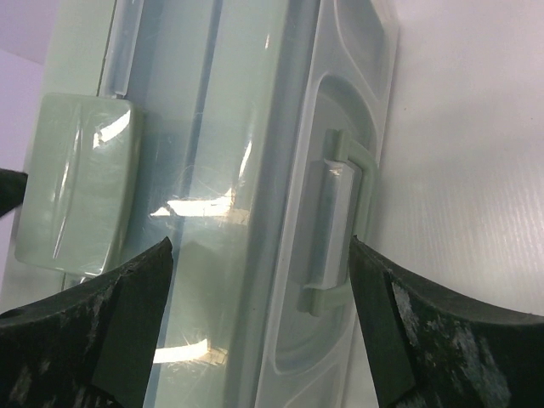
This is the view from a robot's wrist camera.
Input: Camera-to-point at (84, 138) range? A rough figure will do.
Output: roughly 0.16 meters
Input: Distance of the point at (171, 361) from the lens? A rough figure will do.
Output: roughly 0.14 meters
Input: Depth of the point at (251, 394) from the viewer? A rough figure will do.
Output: roughly 0.14 meters
